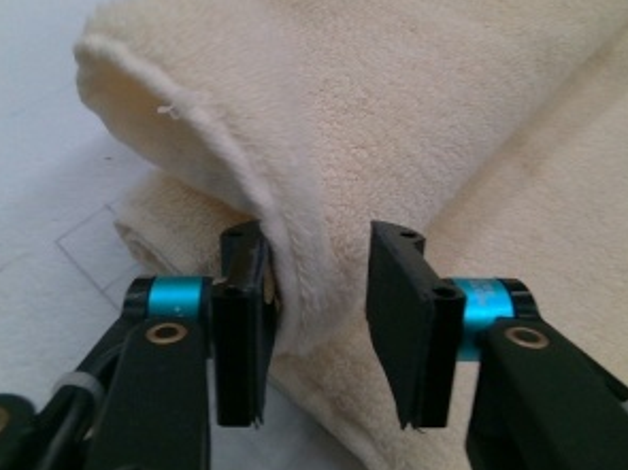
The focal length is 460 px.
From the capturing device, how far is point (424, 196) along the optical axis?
0.132 m

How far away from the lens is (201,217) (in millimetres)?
114

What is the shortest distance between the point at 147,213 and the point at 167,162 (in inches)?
0.62

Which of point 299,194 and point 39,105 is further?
point 39,105

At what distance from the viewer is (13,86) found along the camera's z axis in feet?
0.545

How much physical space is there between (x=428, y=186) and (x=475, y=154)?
0.095 ft

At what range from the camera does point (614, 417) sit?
5.8 cm

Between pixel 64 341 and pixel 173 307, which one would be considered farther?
pixel 64 341

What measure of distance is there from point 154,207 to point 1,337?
0.056m

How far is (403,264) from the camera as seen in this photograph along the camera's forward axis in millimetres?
84

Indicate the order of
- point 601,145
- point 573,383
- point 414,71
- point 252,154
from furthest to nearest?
point 601,145 → point 414,71 → point 252,154 → point 573,383

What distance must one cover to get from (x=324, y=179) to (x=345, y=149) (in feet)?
0.044

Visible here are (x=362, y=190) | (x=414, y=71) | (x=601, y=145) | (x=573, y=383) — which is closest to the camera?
(x=573, y=383)

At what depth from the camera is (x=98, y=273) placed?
13.4 cm

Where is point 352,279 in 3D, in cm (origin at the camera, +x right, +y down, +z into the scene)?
(0.9, 1.1, 11.1)

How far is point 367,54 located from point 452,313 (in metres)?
0.104

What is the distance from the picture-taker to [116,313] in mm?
128

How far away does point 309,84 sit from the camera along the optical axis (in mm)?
134

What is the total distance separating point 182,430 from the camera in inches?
1.99

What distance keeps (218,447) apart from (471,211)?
11.7cm

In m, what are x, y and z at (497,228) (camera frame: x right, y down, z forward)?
(0.064, -0.002, 0.170)

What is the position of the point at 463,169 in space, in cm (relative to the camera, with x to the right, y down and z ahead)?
(4.5, -2.0, 14.7)

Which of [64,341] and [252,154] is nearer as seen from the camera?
[252,154]
